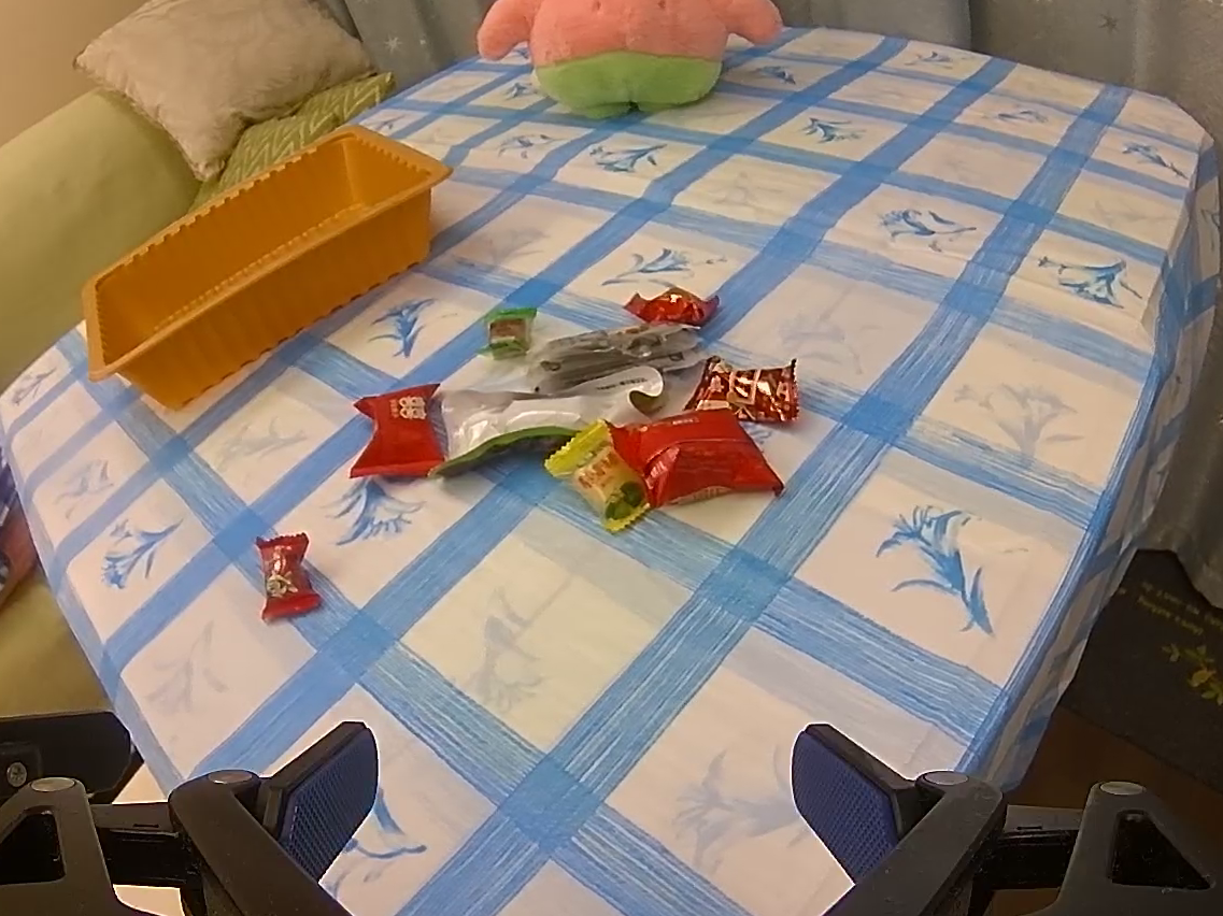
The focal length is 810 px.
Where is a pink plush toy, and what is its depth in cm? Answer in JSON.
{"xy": [620, 30], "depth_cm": 54.4}
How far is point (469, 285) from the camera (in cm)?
50.8
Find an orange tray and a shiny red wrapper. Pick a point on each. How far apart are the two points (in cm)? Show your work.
Orange tray: pixel (142, 316), depth ≈ 58.9 cm
Shiny red wrapper: pixel (763, 394), depth ≈ 36.1 cm
Gap in the image plane ≈ 47.3 cm
Depth gap = 58.9 - 36.1 = 22.8 cm
Total distance = sqrt(gap in the image plane^2 + depth gap^2) = sqrt(47.3^2 + 22.8^2) = 52.5 cm
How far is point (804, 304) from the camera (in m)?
0.42
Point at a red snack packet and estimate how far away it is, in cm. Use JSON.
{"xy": [404, 443], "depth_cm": 39.6}
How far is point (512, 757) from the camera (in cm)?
28.8
